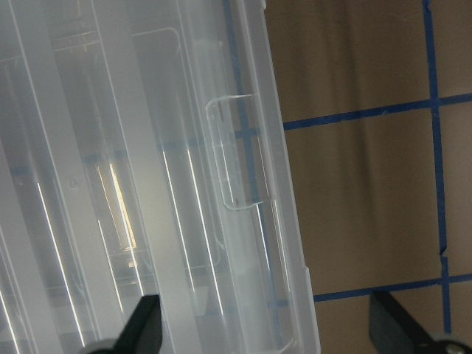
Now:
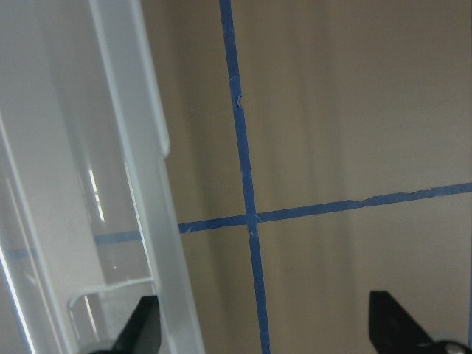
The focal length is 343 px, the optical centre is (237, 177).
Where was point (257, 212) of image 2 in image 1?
[439, 96]
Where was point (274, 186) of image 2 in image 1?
[454, 75]
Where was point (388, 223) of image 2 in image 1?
out of view
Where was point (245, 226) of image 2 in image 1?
[429, 109]
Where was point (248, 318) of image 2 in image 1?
[428, 190]
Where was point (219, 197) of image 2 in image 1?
[409, 84]
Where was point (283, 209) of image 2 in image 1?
[460, 94]
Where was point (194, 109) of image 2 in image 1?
[393, 13]
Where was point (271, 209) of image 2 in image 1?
[450, 94]
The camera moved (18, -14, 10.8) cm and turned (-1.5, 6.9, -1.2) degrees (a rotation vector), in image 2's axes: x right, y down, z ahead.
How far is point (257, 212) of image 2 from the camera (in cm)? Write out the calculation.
Same point in image 1: (439, 96)
Lens distortion: small
Corrected for the turn = (439, 96) rotated by (1.5, -6.9, 1.2) degrees = (389, 95)
Parallax in x = 389 - 257 = 132 px
Pixels from centre = 389 - 237 = 152 px
Depth = (focal length * move right - pixels from centre * move ahead) / parallax = (343 * 18 - 152 * 10.8) / 132 = (6174 - 1641.6) / 132 = 4532.4 / 132 = 34.3 cm
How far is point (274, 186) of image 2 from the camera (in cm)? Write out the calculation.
Same point in image 1: (454, 75)
Lens distortion: small
Corrected for the turn = (454, 75) rotated by (1.5, -6.9, 1.2) degrees = (403, 76)
Parallax in x = 403 - 274 = 129 px
Pixels from centre = 403 - 237 = 166 px
Depth = (focal length * move right - pixels from centre * move ahead) / parallax = (343 * 18 - 166 * 10.8) / 129 = (6174 - 1792.8) / 129 = 4381.2 / 129 = 34.0 cm
